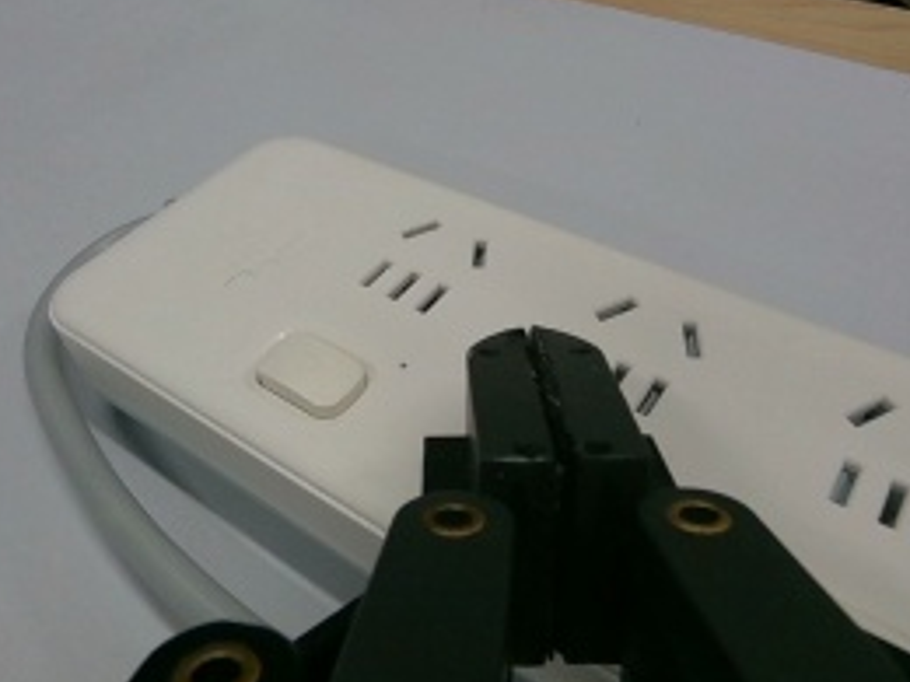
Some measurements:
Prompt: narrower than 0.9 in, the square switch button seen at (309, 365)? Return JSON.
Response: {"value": true}

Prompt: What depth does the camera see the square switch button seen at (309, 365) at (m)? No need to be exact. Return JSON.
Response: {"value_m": 0.12}

